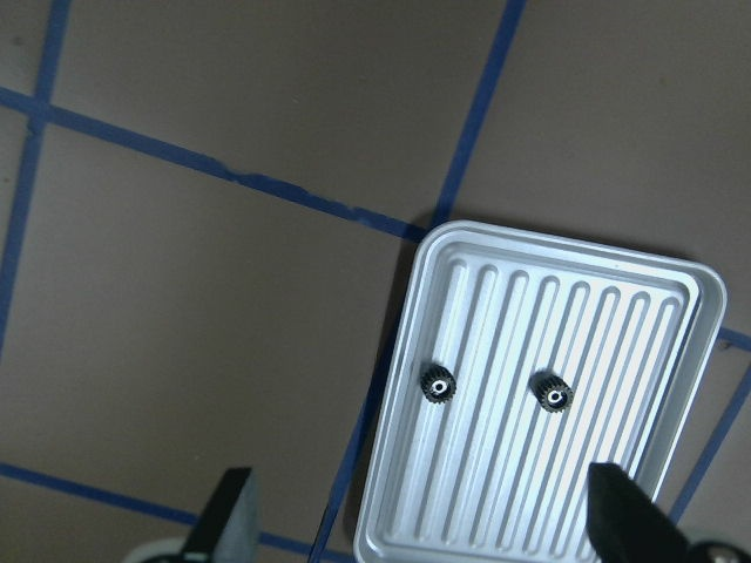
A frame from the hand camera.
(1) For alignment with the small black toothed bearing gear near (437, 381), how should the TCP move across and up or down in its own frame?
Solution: right by 1.0 inches, down by 1.0 inches
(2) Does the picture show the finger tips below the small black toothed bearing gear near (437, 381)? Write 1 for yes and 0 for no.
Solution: 1
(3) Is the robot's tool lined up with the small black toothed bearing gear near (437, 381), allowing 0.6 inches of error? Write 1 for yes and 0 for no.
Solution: 0
